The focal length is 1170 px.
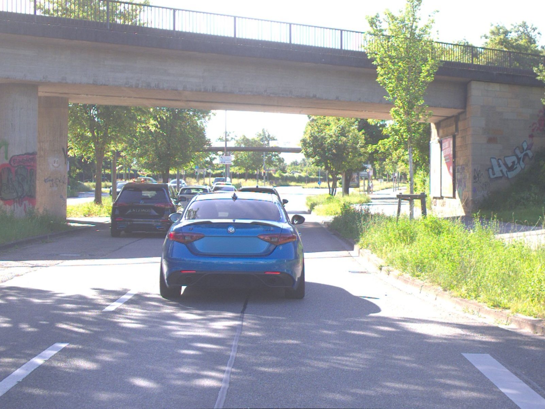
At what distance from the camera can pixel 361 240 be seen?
1174 inches

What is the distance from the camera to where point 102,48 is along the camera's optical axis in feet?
118

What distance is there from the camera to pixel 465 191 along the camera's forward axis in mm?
51380

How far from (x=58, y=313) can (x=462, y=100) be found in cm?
3626

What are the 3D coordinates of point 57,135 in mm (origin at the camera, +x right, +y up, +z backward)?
(-7596, 2403, -41187)

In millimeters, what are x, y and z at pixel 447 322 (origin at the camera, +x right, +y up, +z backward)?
(2005, -1340, -13347)

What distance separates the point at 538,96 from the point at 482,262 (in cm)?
3535

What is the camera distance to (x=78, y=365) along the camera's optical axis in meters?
9.61

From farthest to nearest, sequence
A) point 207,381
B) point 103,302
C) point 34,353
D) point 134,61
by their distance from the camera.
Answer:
point 134,61
point 103,302
point 34,353
point 207,381

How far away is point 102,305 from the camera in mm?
14337

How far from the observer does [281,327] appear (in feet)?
41.3

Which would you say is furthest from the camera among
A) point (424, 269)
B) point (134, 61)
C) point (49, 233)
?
point (134, 61)

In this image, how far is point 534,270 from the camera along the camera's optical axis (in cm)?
1536

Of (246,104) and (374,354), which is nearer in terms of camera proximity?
(374,354)

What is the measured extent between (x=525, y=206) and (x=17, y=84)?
1995cm

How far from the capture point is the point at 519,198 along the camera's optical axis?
47776mm

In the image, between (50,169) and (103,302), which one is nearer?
(103,302)

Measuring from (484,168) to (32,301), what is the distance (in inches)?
1365

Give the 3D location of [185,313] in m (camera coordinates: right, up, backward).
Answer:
(-1.02, -1.27, -13.75)

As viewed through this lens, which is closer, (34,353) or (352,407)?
(352,407)

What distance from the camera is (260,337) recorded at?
11.6 m

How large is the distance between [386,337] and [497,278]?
3.44 m

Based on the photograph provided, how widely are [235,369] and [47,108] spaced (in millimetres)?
27852
